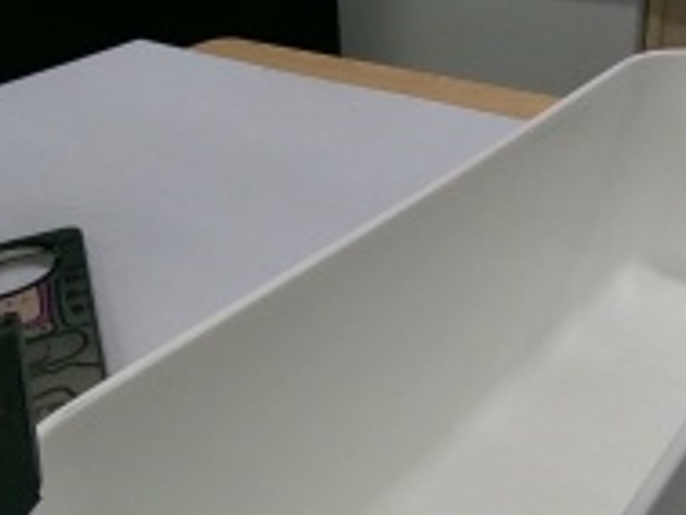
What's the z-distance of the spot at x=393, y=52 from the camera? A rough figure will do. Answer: 193 cm
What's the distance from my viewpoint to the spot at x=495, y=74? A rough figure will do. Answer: 176 cm
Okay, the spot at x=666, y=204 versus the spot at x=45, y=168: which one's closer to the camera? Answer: The spot at x=666, y=204
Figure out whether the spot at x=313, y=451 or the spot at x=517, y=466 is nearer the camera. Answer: The spot at x=313, y=451
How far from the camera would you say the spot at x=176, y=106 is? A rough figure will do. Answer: 60 cm
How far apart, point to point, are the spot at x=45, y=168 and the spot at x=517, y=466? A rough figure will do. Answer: 39 cm
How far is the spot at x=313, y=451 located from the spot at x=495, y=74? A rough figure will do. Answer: 166 cm
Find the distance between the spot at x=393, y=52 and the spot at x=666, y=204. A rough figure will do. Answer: 168 cm
